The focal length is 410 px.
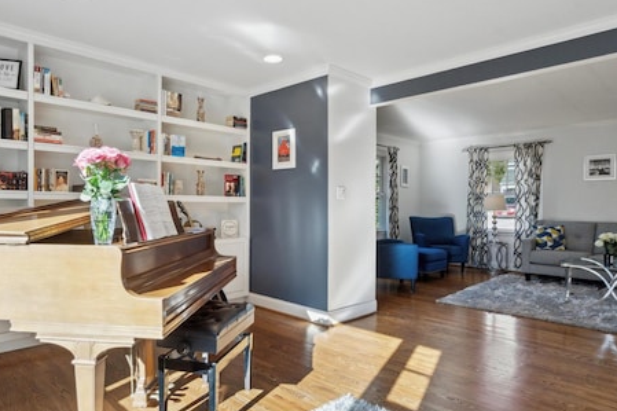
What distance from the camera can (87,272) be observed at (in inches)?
57.8

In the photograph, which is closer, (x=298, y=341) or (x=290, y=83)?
(x=298, y=341)

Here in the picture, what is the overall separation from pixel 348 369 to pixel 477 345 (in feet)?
4.08

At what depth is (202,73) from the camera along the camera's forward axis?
4.06m

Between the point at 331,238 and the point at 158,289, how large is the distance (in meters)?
2.50

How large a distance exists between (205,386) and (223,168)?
2.77 metres

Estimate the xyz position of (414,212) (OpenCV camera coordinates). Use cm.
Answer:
(199, 14, 831)

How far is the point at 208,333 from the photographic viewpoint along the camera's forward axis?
1.97 m

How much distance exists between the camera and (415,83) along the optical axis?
421cm

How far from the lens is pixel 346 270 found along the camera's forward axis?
421 centimetres

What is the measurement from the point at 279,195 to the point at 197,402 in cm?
245

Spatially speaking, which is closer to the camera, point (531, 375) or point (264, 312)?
point (531, 375)

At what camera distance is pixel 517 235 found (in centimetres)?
733

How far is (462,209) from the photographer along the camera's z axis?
794 cm

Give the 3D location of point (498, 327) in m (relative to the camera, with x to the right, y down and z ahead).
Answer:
(1.73, 1.14, 4.08)

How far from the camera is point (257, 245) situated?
4.58 meters

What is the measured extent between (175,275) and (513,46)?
127 inches

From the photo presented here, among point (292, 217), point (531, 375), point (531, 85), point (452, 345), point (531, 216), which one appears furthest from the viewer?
point (531, 216)

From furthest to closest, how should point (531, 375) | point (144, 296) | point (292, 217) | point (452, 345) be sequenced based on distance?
point (292, 217) > point (452, 345) > point (531, 375) > point (144, 296)

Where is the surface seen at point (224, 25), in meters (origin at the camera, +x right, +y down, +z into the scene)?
(-0.63, -1.33, 3.01)

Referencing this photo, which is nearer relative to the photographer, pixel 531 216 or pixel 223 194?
pixel 223 194

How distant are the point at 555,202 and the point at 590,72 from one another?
289cm

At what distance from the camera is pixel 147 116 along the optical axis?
12.2 feet
